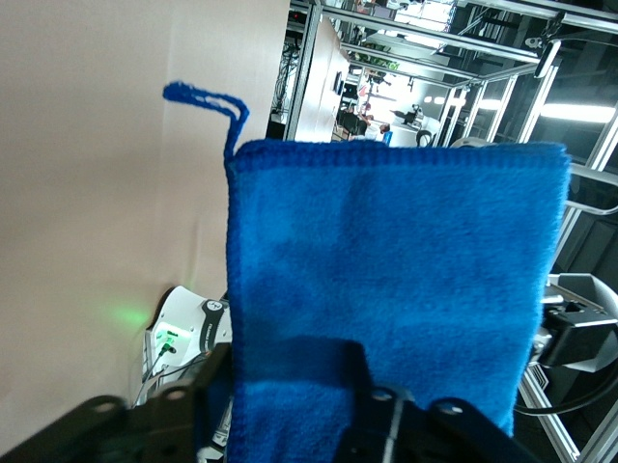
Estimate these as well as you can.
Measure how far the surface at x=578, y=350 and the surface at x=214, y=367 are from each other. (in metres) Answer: The actual distance between the surface at x=578, y=350 and the surface at x=214, y=367 is close to 0.222 metres.
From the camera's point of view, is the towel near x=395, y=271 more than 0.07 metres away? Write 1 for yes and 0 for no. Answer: 1
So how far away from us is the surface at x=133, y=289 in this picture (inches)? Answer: The estimated depth of the surface at x=133, y=289 from the camera is 29.7 inches.
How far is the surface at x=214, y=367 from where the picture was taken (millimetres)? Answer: The camera is separated from the surface at x=214, y=367 by 137 millimetres.
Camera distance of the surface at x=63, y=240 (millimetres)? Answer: From where the picture was taken, the surface at x=63, y=240 is about 520 millimetres away.
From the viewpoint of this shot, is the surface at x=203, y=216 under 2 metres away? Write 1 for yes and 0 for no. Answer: 1
